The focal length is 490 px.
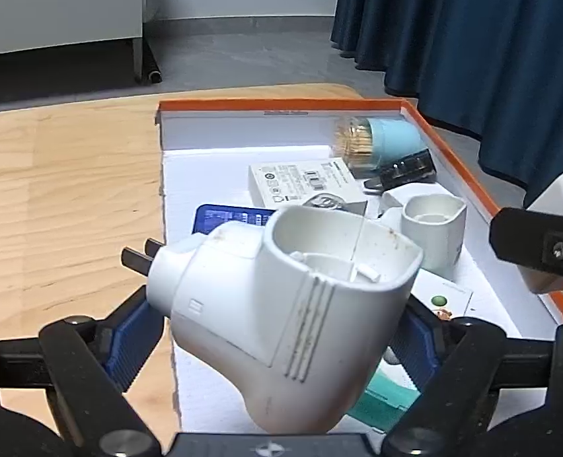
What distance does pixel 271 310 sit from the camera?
112 millimetres

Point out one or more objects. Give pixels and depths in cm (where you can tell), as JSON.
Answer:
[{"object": "teal toothpick holder", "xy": [378, 139], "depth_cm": 38.2}, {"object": "orange-rimmed white box", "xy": [467, 189]}, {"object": "white cup-shaped plug", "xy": [431, 225]}, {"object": "large white plug-in adapter", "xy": [285, 314], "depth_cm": 11.0}, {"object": "blue case", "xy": [218, 216]}, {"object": "white labelled box", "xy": [302, 182], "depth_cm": 34.2}]

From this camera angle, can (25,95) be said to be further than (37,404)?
Yes

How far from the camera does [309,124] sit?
0.410 m

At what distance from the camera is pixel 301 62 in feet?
4.958

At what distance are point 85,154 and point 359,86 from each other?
116.6cm

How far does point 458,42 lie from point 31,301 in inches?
45.97

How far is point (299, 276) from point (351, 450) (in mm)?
49

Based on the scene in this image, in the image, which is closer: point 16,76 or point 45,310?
point 45,310

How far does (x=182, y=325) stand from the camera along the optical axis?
0.408ft

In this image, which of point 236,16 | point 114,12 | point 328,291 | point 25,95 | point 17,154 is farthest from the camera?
point 236,16

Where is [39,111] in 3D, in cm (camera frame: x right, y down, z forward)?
(-23.9, -11.2, 43.5)

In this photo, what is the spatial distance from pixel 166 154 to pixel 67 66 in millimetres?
1165

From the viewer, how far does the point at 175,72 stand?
4.479 ft

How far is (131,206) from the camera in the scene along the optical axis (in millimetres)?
344

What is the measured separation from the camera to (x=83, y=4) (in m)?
0.987

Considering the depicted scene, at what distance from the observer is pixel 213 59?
144.9cm

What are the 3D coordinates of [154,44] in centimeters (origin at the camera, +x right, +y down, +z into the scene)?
(-41.6, -59.4, 149.4)
